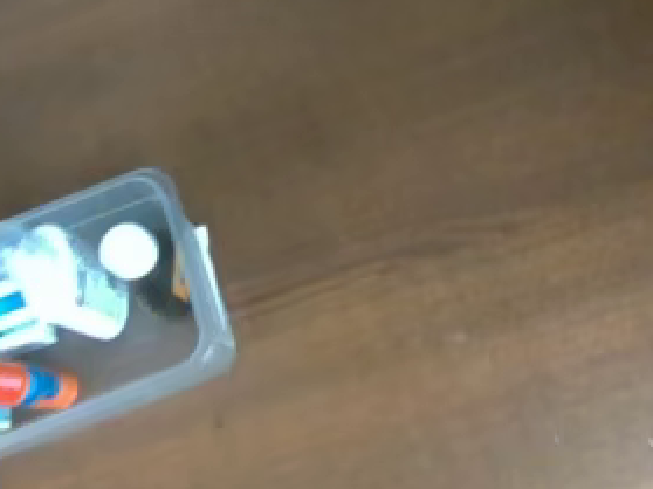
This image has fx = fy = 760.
For this image, determine the depth of the spot at pixel (326, 239). [cm] A rough figure will do.
56 cm

I'd like the distance from the camera to the spot at pixel (1, 473). [cm] A rough figure will do.
55 cm

please estimate depth for the spot at pixel (530, 246)
[cm] A rough figure will do.
54 cm

For this image, determine the depth of the spot at pixel (45, 125). [cm] A rough figure will do.
62 cm

Find the depth of the spot at pixel (97, 459). [cm] A rough figure will do.
55 cm

